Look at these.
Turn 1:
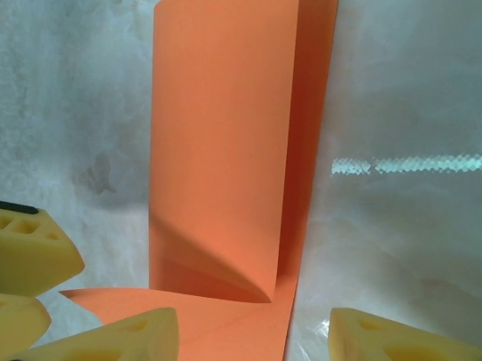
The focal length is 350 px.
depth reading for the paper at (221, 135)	13.4 cm.
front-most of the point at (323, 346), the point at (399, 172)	The point at (399, 172).
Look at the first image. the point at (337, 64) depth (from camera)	10.5 cm.
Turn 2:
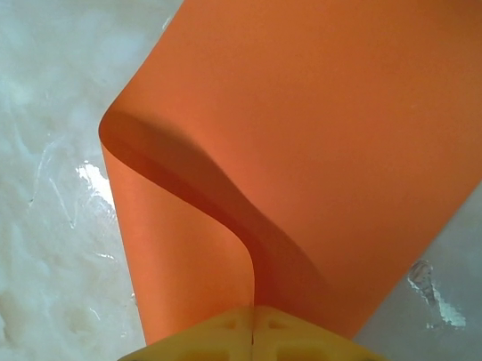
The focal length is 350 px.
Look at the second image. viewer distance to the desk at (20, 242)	11.9 cm.
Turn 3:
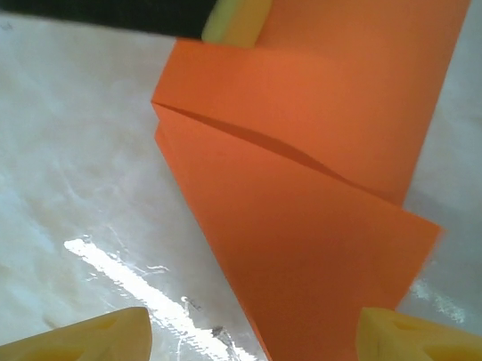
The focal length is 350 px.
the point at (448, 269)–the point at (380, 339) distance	6.3 cm.
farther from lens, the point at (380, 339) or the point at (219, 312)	The point at (219, 312).
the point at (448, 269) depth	12.1 cm.
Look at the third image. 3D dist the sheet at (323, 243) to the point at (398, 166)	3.9 cm.
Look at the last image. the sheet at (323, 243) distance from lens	12.2 cm.
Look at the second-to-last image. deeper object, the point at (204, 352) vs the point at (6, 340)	The point at (6, 340).
